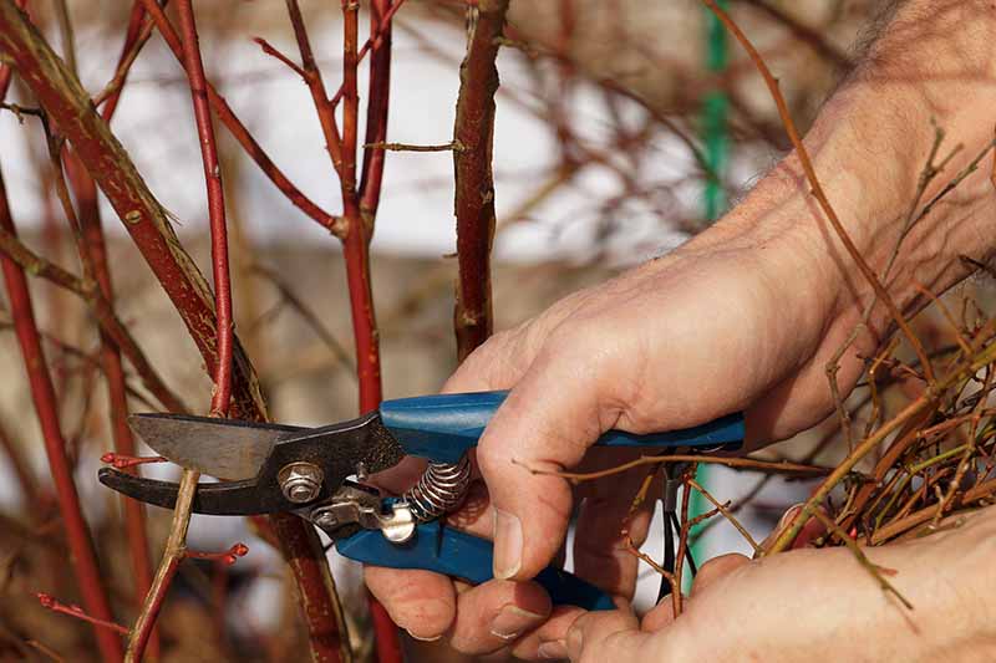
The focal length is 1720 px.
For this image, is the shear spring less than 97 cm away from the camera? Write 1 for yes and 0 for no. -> 1
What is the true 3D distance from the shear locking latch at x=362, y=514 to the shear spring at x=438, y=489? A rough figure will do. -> around 3 cm
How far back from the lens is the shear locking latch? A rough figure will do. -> around 56 cm
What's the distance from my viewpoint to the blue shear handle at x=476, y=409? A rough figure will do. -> around 52 cm
